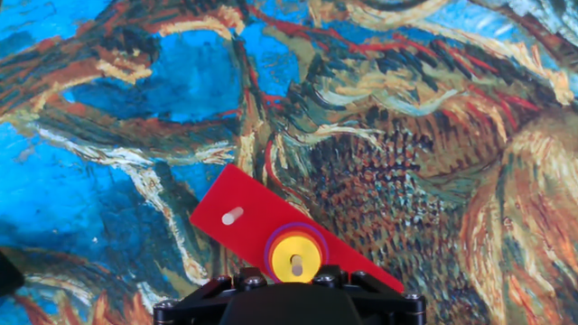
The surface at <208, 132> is 0.0 cm above the table.
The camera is 35.3 cm above the table.
